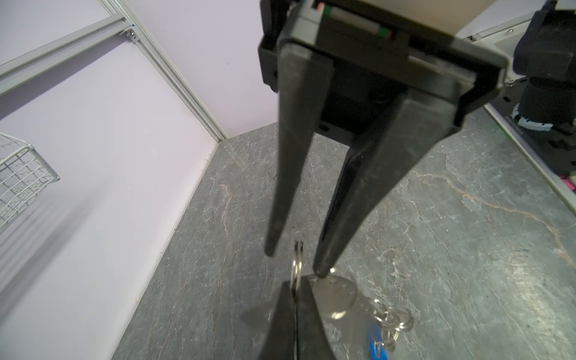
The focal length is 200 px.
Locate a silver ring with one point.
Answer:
(298, 265)

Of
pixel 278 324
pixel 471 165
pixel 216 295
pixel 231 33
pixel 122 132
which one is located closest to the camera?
pixel 278 324

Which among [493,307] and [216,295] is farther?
[216,295]

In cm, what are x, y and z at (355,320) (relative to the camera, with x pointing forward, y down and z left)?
(25.5, 16.8, -8.0)

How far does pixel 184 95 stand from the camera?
2.213 feet

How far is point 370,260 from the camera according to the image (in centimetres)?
29.1

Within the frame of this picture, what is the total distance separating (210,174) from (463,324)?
0.62 metres

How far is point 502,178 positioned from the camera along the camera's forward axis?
0.927 ft

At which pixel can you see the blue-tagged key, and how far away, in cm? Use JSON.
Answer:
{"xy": [375, 340], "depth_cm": 23.5}

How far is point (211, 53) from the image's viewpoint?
592 millimetres

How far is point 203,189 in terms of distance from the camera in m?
0.60

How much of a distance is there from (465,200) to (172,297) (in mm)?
529

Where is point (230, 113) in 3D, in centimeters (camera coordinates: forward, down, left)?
(72.4, -21.5, 21.8)

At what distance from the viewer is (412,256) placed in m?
0.27

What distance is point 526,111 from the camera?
298 millimetres

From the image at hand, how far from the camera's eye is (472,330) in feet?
0.69

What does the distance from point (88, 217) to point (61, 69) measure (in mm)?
291

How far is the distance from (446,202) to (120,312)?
0.64 metres

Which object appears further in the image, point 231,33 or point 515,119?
point 231,33

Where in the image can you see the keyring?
(337, 299)
